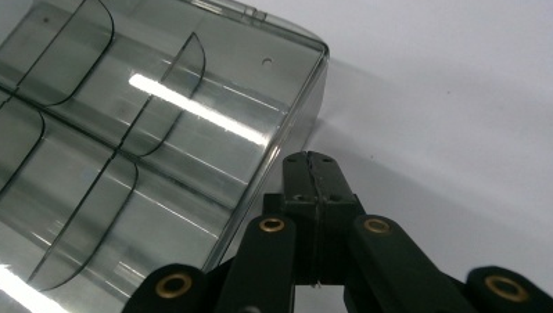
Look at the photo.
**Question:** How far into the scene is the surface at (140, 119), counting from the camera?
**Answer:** 149 millimeters

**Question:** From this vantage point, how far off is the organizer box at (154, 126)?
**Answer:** 147 millimeters

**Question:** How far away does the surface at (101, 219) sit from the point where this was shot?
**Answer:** 137 millimeters

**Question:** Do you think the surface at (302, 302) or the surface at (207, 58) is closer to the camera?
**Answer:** the surface at (302, 302)

